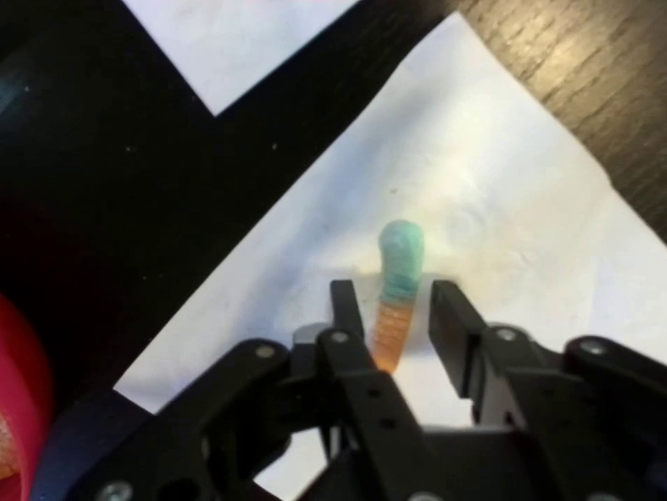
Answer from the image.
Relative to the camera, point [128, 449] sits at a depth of 8.6 cm.
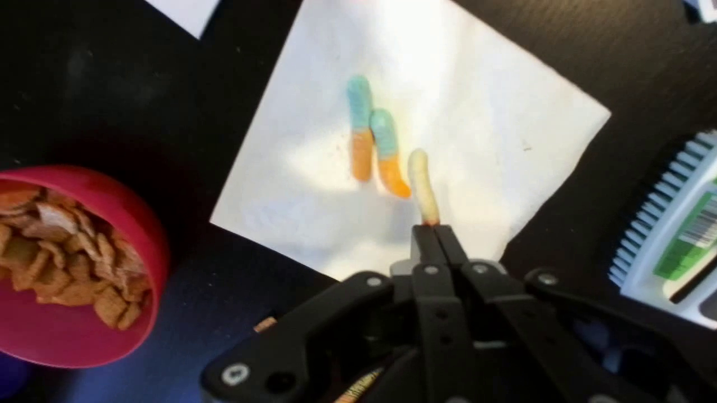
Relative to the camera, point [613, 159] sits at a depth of 22.9 cm.
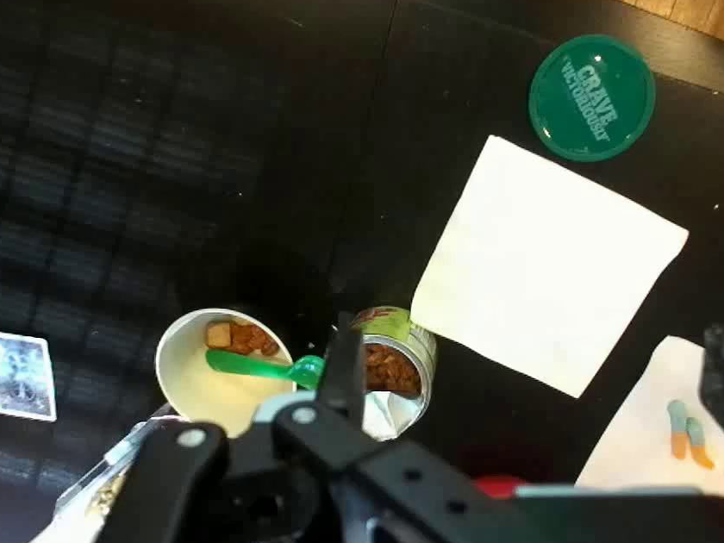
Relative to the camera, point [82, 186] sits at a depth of 56.8 cm.
